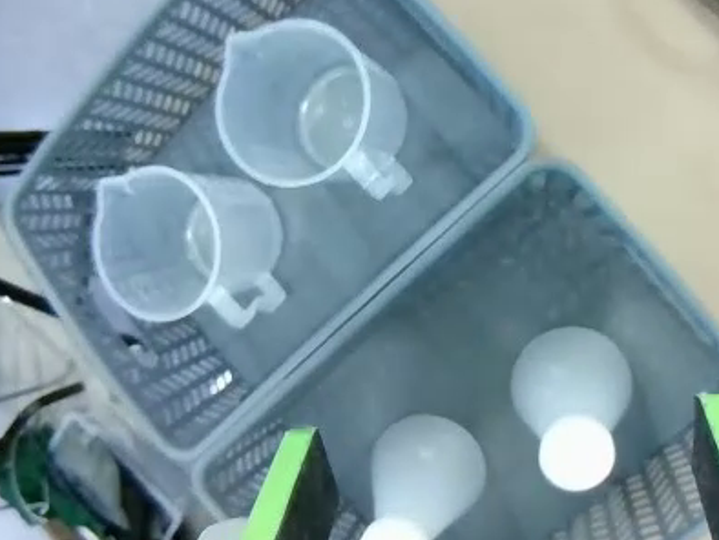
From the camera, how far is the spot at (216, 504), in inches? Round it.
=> 16 inches
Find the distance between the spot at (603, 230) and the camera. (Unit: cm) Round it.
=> 43 centimeters
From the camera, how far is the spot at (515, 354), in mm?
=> 459 millimeters
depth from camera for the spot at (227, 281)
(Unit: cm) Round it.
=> 41 centimeters
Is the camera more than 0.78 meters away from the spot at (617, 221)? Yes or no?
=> no
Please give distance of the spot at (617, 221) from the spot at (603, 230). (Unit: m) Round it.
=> 0.12 meters
